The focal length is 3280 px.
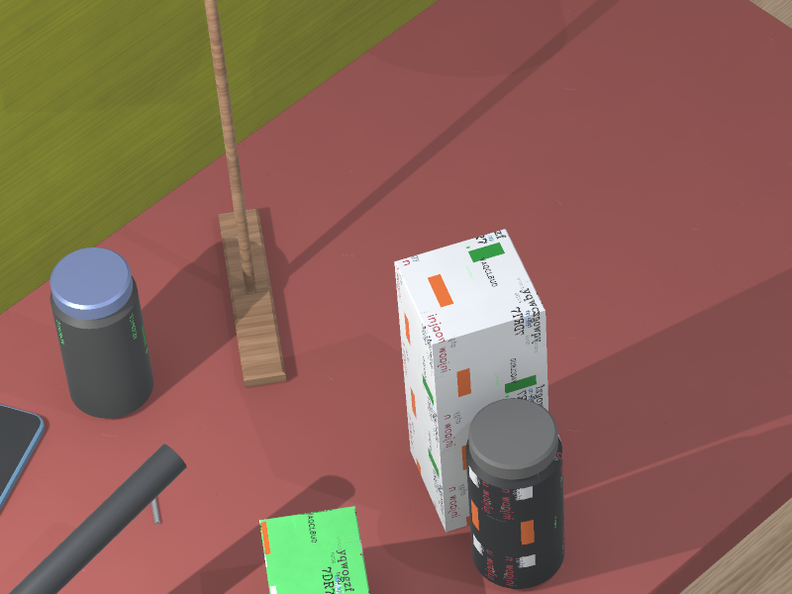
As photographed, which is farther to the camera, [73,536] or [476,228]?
[476,228]

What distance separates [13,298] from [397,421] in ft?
1.765

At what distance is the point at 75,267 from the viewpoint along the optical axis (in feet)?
7.385

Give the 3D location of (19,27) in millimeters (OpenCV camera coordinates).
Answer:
(-292, -209, 2544)

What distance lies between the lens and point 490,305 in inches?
82.90

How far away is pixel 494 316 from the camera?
2.100 meters

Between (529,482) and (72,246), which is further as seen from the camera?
(72,246)

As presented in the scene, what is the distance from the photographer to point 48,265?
2.744 m

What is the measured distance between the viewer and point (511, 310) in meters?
2.102

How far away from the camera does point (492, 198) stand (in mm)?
2439

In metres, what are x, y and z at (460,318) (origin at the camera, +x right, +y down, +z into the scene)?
(0.042, 0.014, 2.100)

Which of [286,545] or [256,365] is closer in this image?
[286,545]

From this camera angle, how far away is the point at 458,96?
2.507 metres

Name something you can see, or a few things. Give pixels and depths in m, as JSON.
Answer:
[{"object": "jar", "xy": [101, 333], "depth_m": 2.246}]

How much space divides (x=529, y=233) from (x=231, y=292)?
0.225 metres

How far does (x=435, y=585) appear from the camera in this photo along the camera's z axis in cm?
222.0

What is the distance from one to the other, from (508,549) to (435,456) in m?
0.082

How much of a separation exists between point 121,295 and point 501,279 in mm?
281
